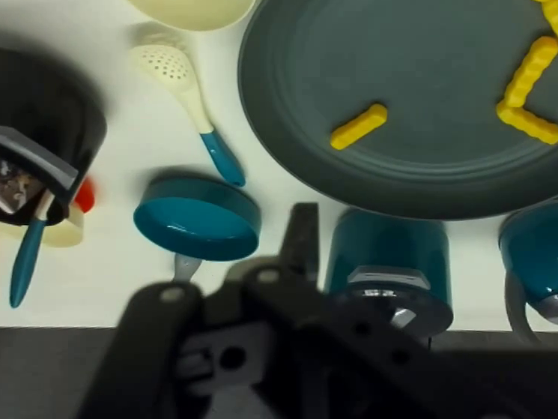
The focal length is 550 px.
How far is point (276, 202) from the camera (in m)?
0.501
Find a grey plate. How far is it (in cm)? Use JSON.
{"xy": [400, 37], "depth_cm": 34.5}
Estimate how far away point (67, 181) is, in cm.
35.9
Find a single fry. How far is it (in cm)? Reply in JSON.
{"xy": [359, 126], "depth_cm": 39.5}
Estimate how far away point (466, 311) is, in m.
0.658
